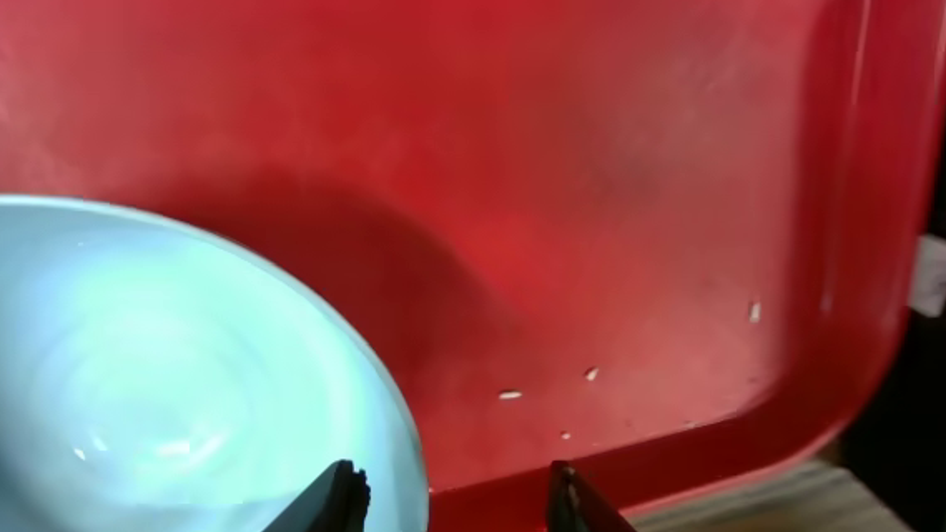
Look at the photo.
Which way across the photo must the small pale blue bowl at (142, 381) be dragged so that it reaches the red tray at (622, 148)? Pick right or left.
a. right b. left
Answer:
a. right
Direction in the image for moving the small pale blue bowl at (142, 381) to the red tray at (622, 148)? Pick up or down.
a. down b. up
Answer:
b. up
